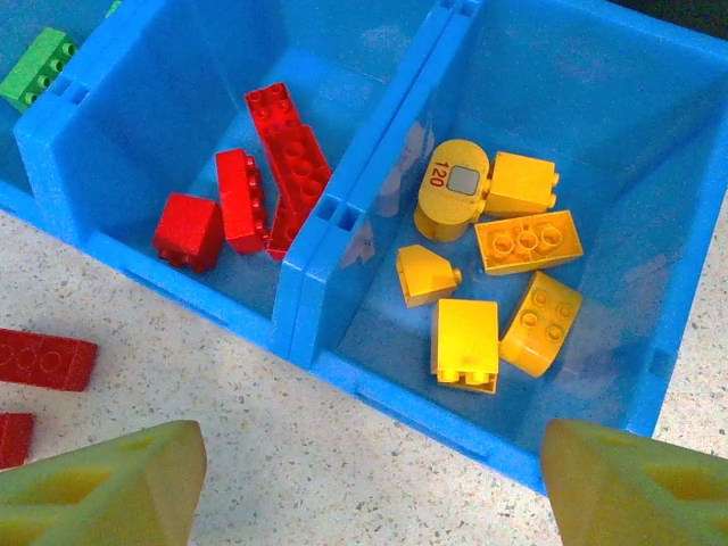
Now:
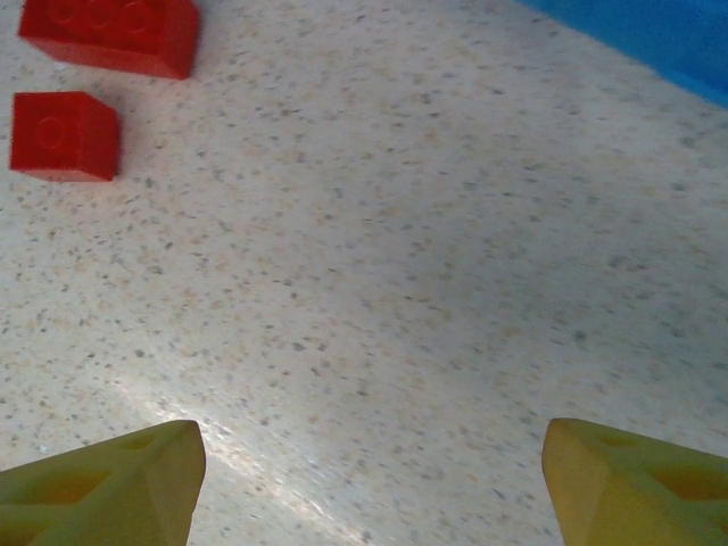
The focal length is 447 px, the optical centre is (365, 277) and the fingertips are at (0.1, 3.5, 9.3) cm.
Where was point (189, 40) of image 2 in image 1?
[88, 364]
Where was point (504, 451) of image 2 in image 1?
out of view
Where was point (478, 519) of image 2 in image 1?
out of view
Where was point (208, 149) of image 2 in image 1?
[97, 437]
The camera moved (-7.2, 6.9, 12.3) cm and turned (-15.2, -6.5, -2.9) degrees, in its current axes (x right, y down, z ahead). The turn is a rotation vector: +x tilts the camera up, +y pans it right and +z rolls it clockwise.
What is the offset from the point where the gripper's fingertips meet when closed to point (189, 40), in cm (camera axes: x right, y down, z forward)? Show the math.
Same point in image 1: (88, 364)
Lens distortion: small
With the camera's turn undone = (88, 364) rotated by (15.2, 6.5, 2.9) degrees = (156, 231)
Shift in y = 231 − 40 = 191 px
Pixels from centre = 231 − 277 = -46 px
Depth = (focal length × move down − pixels from centre × move ahead) / shift = (447 × 6.9 − (-46) × 12.3) / 191 = (3084.3 − (-565.8)) / 191 = 3650.1 / 191 = 19.1 cm
Right of the camera ≈ -7.6 cm
Down from the camera ≈ -10.3 cm
From the fingertips = (right, down, depth) − fingertips = (-7.6, -10.3, 19.1) − (0.1, 3.5, 9.3) = (-7.7, -13.8, 9.8) cm
Would the fingertips close on that exact spot? no
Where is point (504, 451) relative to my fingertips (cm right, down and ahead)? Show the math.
Same point in image 1: out of view, so can't triangulate
Depth by eye ≈ 17.2 cm
Right of the camera = (x − centre x) × depth / focal length = (504 − 365) × 17.2 / 447 = 5.3 cm
Down from the camera = (y − centre y) × depth / focal length = (451 − 277) × 17.2 / 447 = 6.7 cm
From the fingertips = (right, down, depth) − fingertips = (5.3, 6.7, 17.2) − (0.1, 3.5, 9.3) = (5.2, 3.2, 7.9) cm
Would the fingertips close on that exact spot? no
